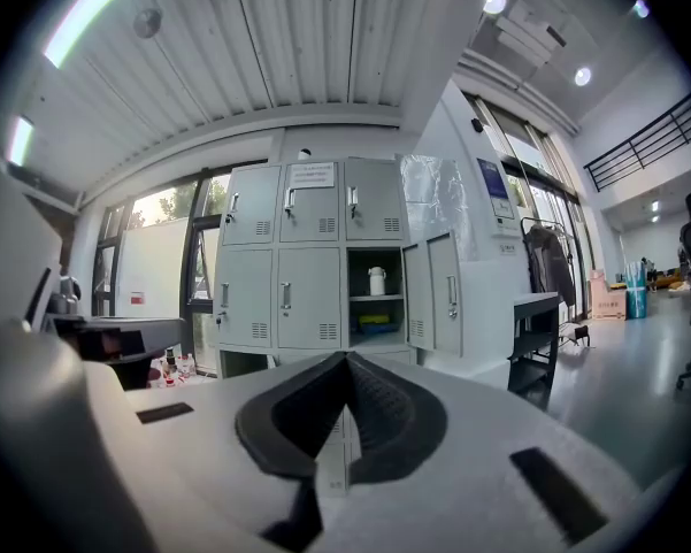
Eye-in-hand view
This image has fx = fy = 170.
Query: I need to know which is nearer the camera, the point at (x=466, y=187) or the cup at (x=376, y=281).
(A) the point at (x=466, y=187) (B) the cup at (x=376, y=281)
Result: (B) the cup at (x=376, y=281)
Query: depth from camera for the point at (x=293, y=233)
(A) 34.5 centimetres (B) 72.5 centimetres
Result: (B) 72.5 centimetres
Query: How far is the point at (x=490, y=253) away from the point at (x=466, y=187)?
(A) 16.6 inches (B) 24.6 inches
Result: (B) 24.6 inches
